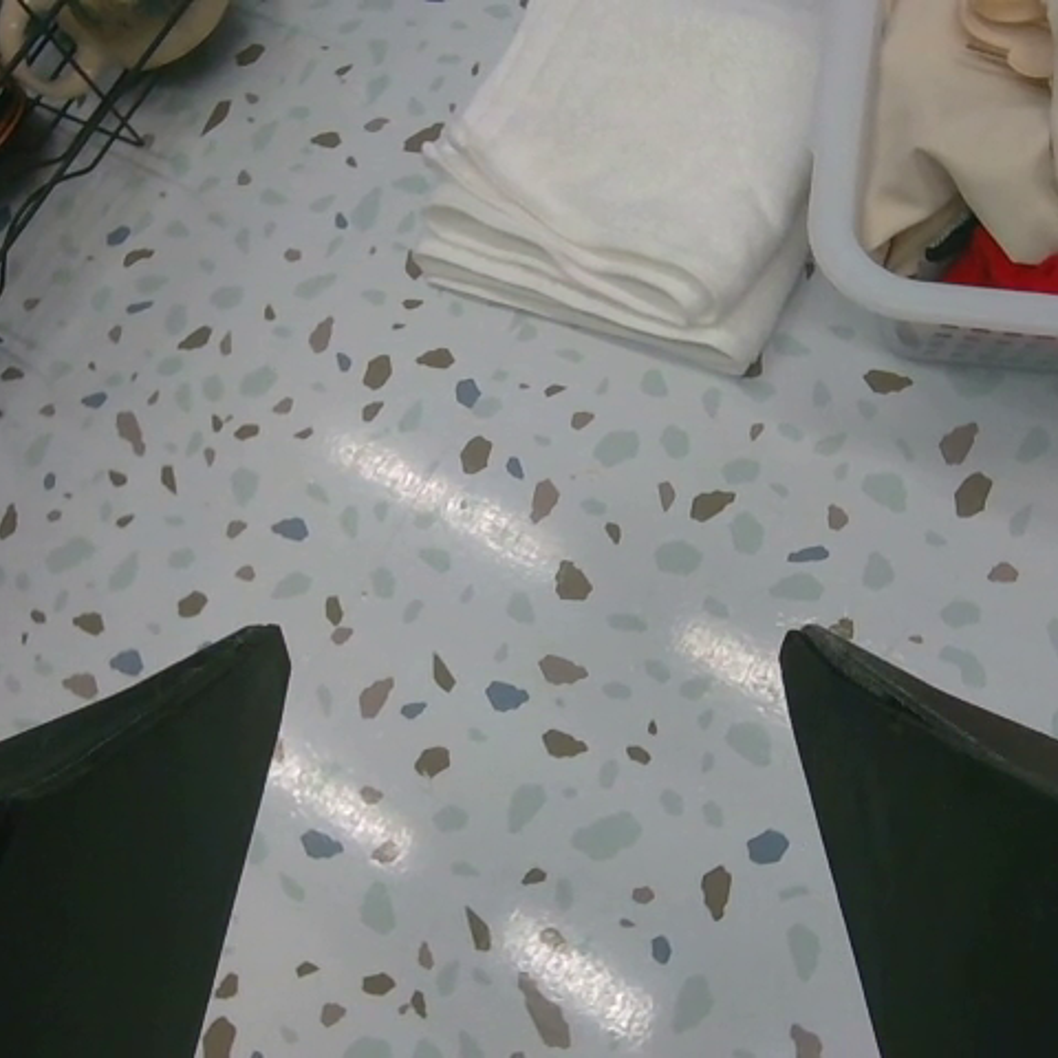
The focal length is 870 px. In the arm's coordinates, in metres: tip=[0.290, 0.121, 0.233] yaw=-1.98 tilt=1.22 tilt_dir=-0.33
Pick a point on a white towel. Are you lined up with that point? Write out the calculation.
White towel: at (624, 166)
Where the gripper would land if lowered straight down: (658, 760)
Offset right in the picture ~ 0.002 m
Offset up in the picture ~ 0.261 m
Picture right, in the arm's axes = (cos(yaw), sin(yaw)) = (cos(-1.98), sin(-1.98)) = (-0.398, -0.917)
Picture up, in the arm's axes = (-sin(yaw), cos(yaw)) = (0.917, -0.398)
Move = offset right * picture right + offset up * picture up = 0.002 * (-0.398, -0.917) + 0.261 * (0.917, -0.398) = (0.239, -0.106) m
Goal = tip + move = (0.290, 0.121) + (0.239, -0.106) = (0.529, 0.015) m
Distance to move = sqrt(0.239**2 + (-0.106)**2) = 0.261 m
Lined up (within 0.02 m)? 0.261 >= 0.02, so no
